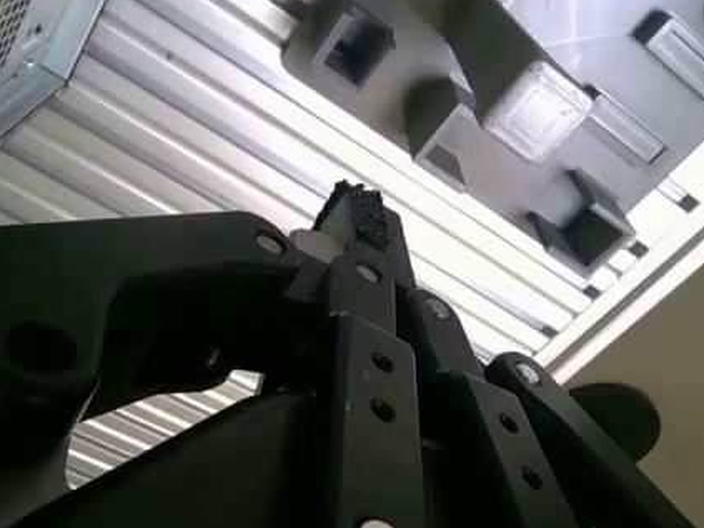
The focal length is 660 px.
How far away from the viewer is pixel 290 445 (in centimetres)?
7.9

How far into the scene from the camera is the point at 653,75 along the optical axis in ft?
1.12

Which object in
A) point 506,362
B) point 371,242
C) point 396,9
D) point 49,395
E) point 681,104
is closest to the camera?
point 49,395

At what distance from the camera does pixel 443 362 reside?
0.350 feet

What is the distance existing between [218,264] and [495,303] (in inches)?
14.14

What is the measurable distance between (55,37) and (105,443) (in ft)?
0.99

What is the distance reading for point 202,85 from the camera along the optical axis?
35.1 centimetres

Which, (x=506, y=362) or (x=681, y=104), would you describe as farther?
(x=681, y=104)

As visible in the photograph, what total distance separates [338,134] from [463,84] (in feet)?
0.24

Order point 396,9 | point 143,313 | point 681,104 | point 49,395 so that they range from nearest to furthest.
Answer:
point 49,395 < point 143,313 < point 396,9 < point 681,104

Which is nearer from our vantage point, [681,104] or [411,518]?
[411,518]

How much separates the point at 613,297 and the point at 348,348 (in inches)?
15.12

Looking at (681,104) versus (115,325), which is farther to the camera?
(681,104)

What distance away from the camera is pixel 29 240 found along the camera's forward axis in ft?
0.26

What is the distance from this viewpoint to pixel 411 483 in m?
0.07

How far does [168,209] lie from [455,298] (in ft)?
0.62

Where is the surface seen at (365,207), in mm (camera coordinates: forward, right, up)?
(153, 3, 13)

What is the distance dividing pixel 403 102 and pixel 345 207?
0.702 feet

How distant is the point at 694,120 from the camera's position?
35.6 centimetres

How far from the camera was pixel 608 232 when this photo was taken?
1.189 ft

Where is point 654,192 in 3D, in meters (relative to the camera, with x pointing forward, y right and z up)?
(0.390, 0.179, 0.042)

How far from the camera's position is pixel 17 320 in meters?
0.07

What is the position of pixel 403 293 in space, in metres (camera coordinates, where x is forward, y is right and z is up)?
(0.122, 0.009, -0.006)
